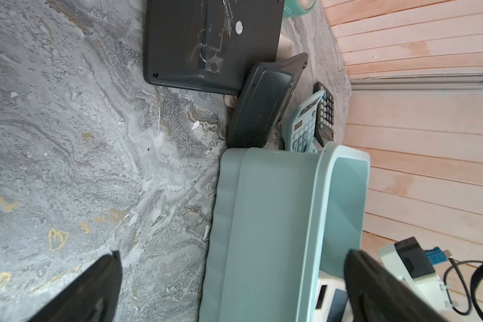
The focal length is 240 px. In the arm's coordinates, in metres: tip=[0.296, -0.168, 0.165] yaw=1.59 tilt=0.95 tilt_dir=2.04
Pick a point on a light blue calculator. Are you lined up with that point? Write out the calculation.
Light blue calculator: at (298, 128)
Spot straight below the gripper: (85, 182)
Gap right in the image ≈ 0.339 m
Gap up in the image ≈ 0.011 m
Image right, in the arm's axes = (cos(yaw), sin(yaw)) = (cos(1.59), sin(1.59)) = (-0.019, 1.000)
Image up, in the arm's axes = (-sin(yaw), cos(yaw)) = (-1.000, -0.019)
Move = gap right * image right + gap up * image up = 0.339 * (-0.019, 1.000) + 0.011 * (-1.000, -0.019) = (-0.017, 0.339) m
Goal = tip + move = (0.296, -0.168) + (-0.017, 0.339) = (0.279, 0.171) m
Distance to move = sqrt((-0.017)^2 + 0.339^2) = 0.339 m
Lined up (within 0.02 m)? 0.339 >= 0.02, so no
